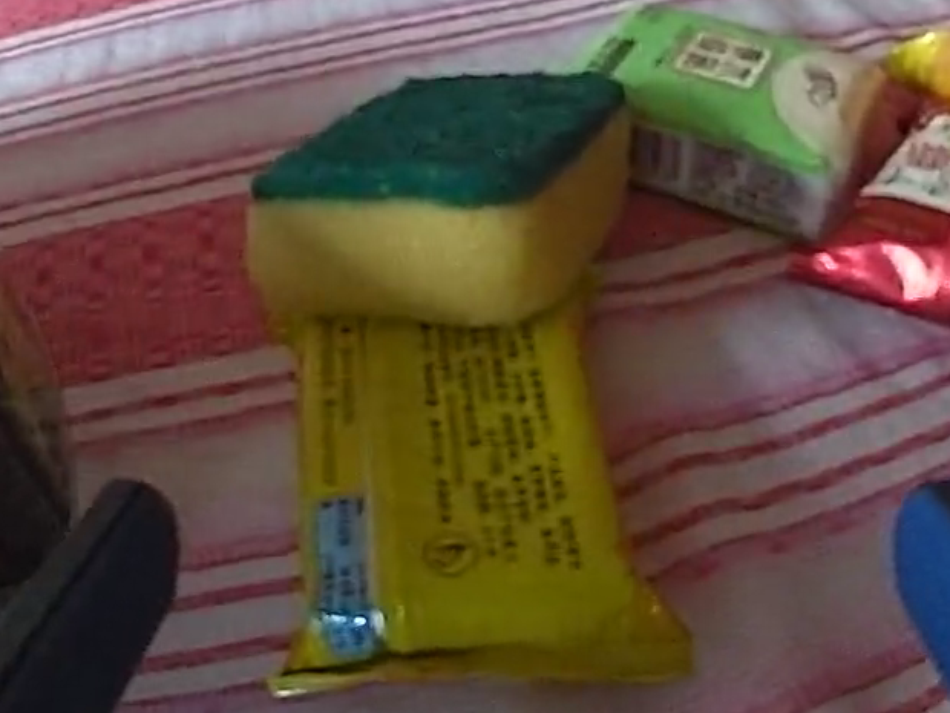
(1) To pass between the long yellow packet near (x=465, y=503) and the red packet near (x=943, y=227) without going around either, which side of the red packet near (x=943, y=227) should the fingers skim past, right or left?
[A] left [B] right
Solution: A
(2) If this image were shown on a transparent display and viewed from its front, is the red packet near (x=943, y=227) to the left or right of the green-topped yellow sponge near (x=437, y=192)?
[A] right [B] left
Solution: A
(3) If you ran a tape measure from the lens to each object, which of the green tissue pack near (x=742, y=117) or the long yellow packet near (x=465, y=503) would give the smaller reading?
[A] the green tissue pack [B] the long yellow packet
Solution: B
(4) If two balls were rolled at equal speed straight from the camera, one to the green tissue pack near (x=742, y=117) and one to the long yellow packet near (x=465, y=503), which object would be hit first, the long yellow packet near (x=465, y=503) or the green tissue pack near (x=742, y=117)?
[A] the green tissue pack [B] the long yellow packet
Solution: B
(5) Suppose the green-topped yellow sponge near (x=437, y=192) was accidentally set down in the green tissue pack near (x=742, y=117)'s spot. To return it, should it go right or left in this view?
[A] left [B] right
Solution: A
